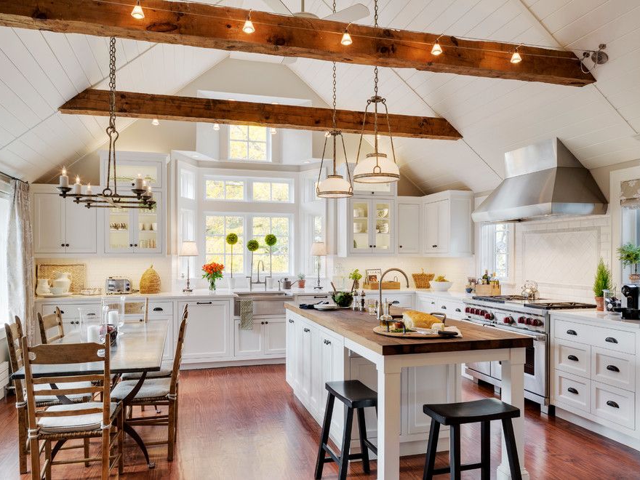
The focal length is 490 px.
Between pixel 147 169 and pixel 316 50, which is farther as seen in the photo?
pixel 147 169

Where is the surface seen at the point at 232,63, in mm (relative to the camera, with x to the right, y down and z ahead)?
(-1225, -2467, 6815)

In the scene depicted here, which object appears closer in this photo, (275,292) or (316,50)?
(316,50)

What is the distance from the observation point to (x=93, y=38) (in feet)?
13.5

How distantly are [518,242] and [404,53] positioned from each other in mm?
3468

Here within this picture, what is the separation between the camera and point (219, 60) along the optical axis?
6.70 m

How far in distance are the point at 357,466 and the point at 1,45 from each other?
378cm

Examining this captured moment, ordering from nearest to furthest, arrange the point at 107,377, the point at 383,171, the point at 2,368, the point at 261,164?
1. the point at 107,377
2. the point at 383,171
3. the point at 2,368
4. the point at 261,164

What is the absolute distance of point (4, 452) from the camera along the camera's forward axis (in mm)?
3663

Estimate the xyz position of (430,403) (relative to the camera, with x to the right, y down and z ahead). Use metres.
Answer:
(0.80, 1.19, 3.56)

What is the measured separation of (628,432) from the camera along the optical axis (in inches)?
148

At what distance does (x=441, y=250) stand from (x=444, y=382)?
3.84 m

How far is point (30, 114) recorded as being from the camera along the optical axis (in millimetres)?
4402

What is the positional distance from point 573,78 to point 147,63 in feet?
14.1

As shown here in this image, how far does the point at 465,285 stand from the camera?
23.8 ft

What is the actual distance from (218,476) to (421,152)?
5.17 meters

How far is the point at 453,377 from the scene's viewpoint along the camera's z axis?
3.58 meters

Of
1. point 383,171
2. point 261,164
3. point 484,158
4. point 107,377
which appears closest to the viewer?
point 107,377

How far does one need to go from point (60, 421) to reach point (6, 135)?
9.49 ft

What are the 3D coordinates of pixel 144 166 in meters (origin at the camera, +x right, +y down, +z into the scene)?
(-2.30, -0.96, 6.37)

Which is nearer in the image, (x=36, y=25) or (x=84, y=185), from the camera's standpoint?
(x=36, y=25)

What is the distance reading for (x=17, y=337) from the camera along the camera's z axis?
3.66 m

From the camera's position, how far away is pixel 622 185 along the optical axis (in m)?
4.66
